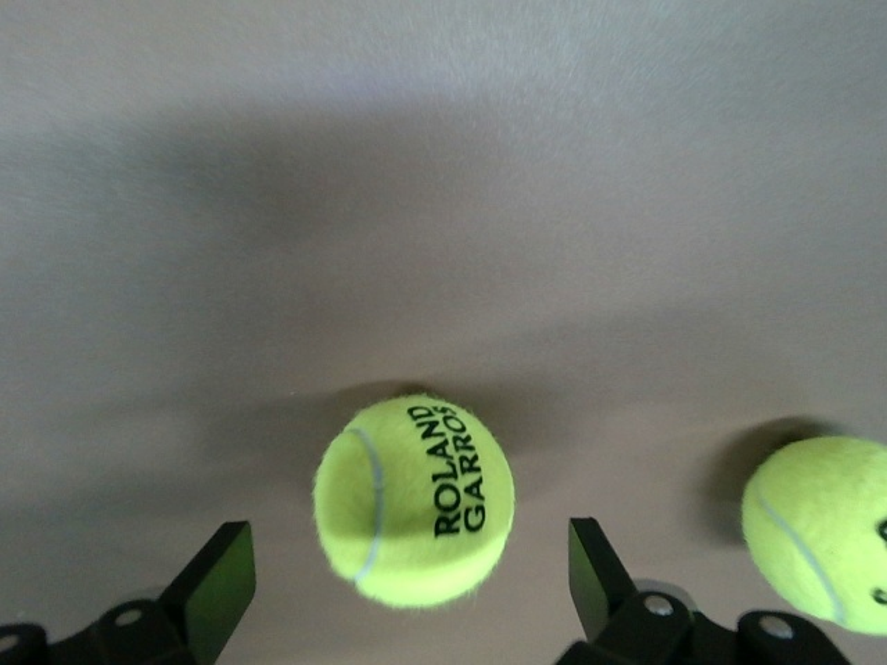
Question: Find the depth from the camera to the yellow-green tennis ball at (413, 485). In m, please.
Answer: Close to 0.153 meters.

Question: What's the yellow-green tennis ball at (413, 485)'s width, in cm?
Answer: Somewhere near 6.1 centimeters.

